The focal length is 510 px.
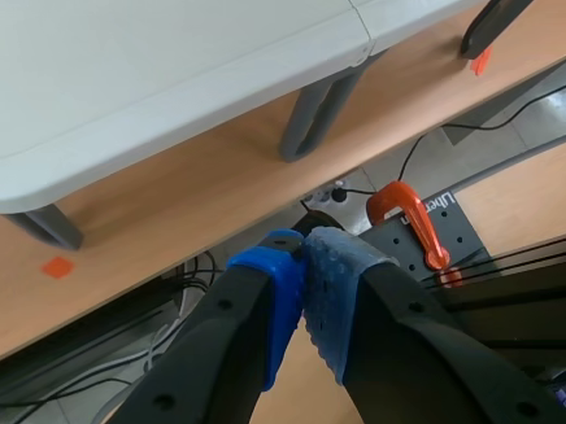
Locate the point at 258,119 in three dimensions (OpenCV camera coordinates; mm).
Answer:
(-26, -96, 537)

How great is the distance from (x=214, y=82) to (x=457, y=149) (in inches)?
46.02

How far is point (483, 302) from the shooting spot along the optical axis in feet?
1.114

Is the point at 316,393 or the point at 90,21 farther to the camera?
the point at 316,393

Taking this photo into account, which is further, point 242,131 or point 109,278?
point 242,131

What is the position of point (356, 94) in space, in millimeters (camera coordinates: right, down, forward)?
(79, -128, 566)

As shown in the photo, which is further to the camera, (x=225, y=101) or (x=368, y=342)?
(x=225, y=101)

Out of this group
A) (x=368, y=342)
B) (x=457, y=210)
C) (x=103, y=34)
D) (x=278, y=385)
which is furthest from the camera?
(x=457, y=210)

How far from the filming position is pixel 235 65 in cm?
30.3

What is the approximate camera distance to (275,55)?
30.9cm

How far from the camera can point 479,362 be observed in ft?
0.250

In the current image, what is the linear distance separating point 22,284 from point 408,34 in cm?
39.2

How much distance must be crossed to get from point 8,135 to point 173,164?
9.60 inches

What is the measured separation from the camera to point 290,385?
47.1cm

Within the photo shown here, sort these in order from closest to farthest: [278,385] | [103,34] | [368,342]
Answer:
[368,342]
[103,34]
[278,385]

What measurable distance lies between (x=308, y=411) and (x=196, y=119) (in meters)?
0.304

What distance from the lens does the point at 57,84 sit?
0.927 ft

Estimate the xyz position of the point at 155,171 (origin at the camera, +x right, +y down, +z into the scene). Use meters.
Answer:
(-0.128, -0.040, 0.507)

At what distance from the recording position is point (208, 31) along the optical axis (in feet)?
1.004

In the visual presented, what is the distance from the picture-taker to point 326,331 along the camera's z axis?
12.4cm

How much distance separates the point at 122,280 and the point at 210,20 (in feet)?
0.887

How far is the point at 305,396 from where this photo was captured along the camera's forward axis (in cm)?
47.1

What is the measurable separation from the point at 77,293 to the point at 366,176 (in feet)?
3.039
